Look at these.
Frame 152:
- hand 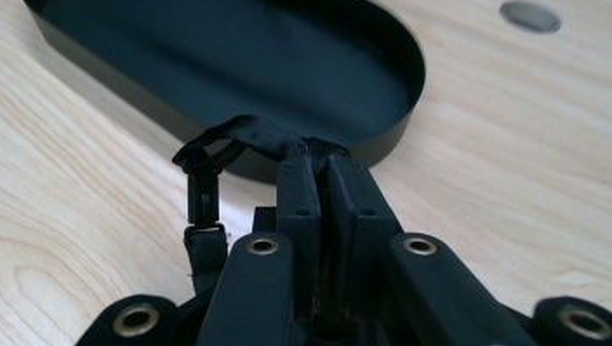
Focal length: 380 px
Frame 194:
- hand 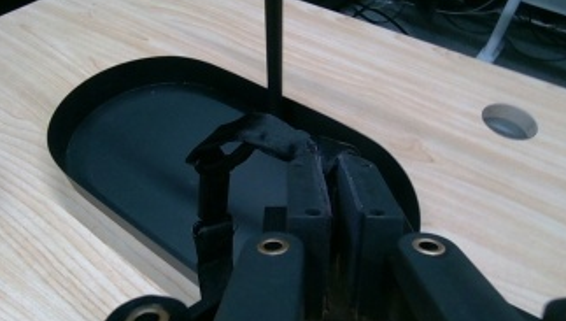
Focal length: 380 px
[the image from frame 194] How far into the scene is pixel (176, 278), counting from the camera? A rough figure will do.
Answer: 24 centimeters
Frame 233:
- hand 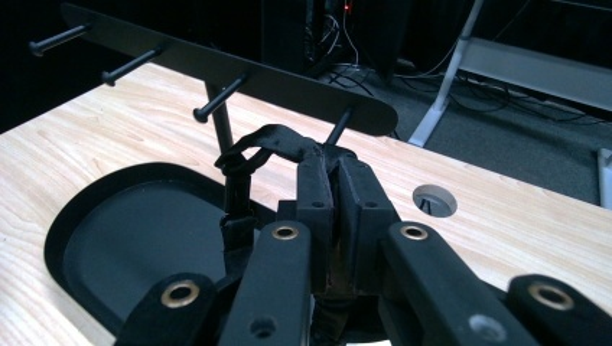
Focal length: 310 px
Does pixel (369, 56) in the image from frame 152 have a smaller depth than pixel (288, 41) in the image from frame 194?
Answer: Yes
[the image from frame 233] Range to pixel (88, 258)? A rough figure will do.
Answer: 30 centimeters
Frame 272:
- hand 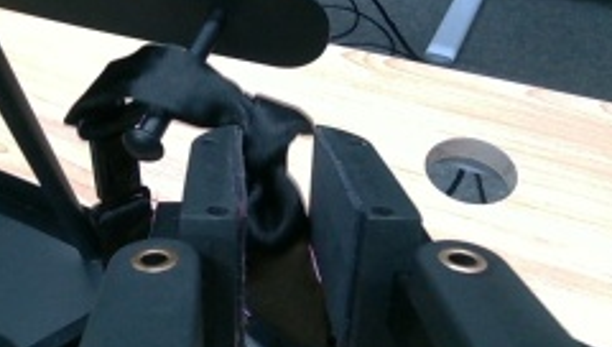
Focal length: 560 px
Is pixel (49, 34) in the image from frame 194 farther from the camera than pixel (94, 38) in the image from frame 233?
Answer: Yes
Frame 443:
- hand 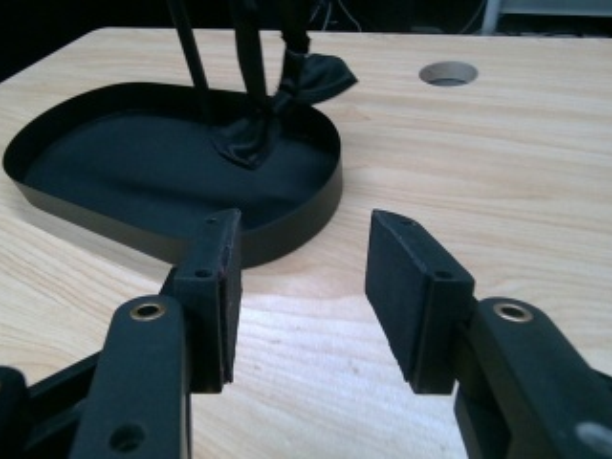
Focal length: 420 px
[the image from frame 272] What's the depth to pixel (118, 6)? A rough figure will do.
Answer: 13 centimeters
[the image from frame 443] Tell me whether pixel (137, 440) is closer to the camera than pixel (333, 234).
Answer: Yes
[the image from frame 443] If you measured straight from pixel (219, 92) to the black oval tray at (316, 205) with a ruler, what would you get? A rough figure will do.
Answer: 16 centimeters
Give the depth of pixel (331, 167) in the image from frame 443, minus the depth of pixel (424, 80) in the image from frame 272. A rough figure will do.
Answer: -8 centimeters
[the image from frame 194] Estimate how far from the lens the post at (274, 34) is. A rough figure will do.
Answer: 26 centimeters
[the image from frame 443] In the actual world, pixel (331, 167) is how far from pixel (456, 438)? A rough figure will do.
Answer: 19 centimeters
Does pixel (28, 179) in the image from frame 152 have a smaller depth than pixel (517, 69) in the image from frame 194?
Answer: Yes
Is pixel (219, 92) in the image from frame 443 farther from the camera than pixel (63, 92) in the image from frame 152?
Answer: Yes
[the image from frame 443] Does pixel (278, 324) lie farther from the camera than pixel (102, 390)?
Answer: Yes
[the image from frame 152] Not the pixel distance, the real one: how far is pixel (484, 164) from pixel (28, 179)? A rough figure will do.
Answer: 25 centimeters
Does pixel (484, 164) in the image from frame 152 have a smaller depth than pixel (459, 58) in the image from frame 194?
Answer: Yes
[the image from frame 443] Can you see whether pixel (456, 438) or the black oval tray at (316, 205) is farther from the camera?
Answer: The black oval tray at (316, 205)
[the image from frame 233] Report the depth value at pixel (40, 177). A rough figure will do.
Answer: 37 centimeters
